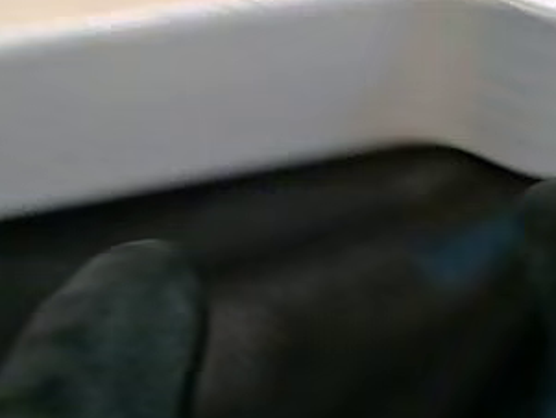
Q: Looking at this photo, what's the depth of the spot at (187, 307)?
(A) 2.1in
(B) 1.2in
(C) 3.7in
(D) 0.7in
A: C
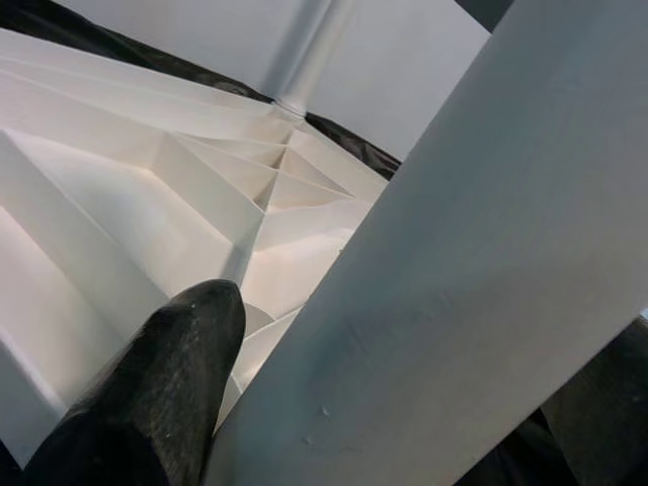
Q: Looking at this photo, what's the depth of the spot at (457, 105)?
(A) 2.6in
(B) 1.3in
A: A
